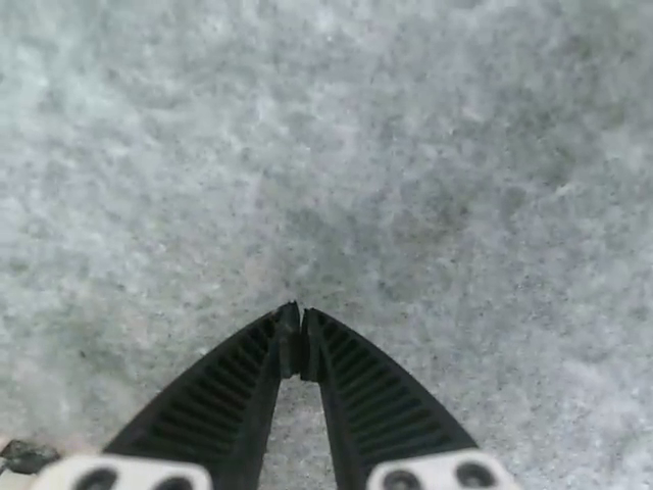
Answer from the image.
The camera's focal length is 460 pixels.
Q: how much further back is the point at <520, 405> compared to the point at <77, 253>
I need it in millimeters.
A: 25
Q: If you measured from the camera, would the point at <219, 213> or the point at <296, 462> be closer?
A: point at <219, 213>
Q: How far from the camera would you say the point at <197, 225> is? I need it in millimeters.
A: 121
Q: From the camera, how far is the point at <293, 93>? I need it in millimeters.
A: 111
